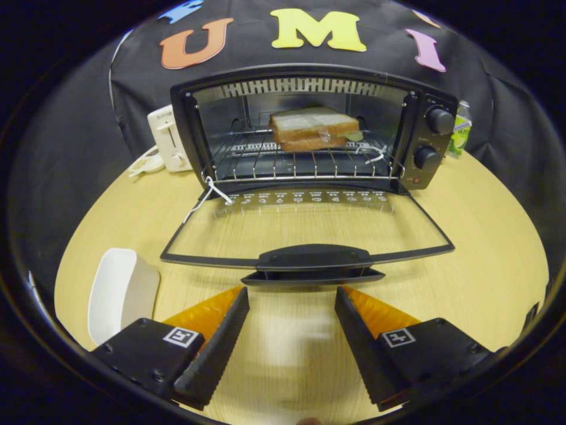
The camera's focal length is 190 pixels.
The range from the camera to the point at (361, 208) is 243 millimetres.
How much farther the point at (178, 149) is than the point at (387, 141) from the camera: 78 millimetres.
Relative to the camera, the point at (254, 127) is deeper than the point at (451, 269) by 215 millimetres.
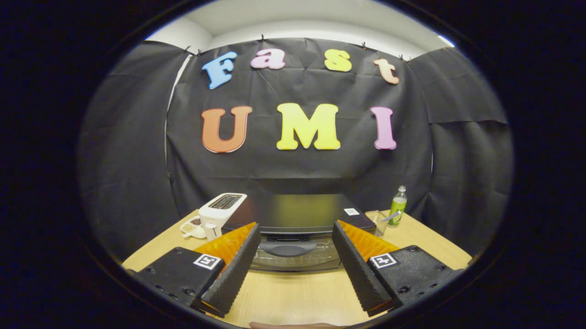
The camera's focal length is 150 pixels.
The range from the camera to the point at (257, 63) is 733 millimetres.
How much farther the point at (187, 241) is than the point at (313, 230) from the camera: 93 millimetres.
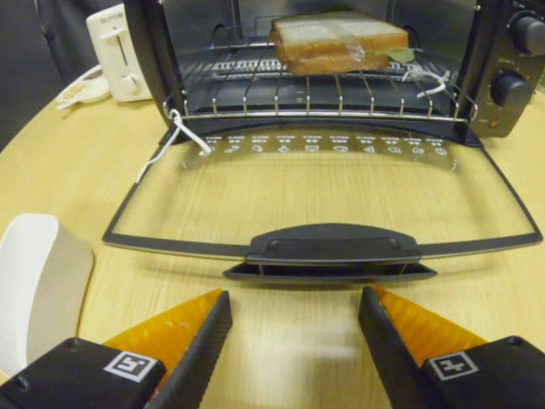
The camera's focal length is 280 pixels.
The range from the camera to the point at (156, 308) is 161 millimetres.
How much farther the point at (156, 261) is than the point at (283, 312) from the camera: 28 millimetres.
